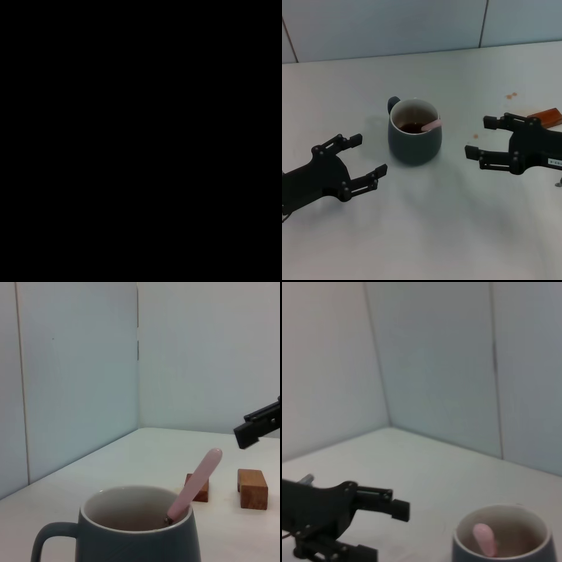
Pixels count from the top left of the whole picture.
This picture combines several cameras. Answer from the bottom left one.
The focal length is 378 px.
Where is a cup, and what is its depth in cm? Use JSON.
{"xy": [137, 538], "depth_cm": 23.1}
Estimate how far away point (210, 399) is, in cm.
80.7
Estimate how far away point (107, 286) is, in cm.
71.3
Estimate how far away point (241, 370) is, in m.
0.769
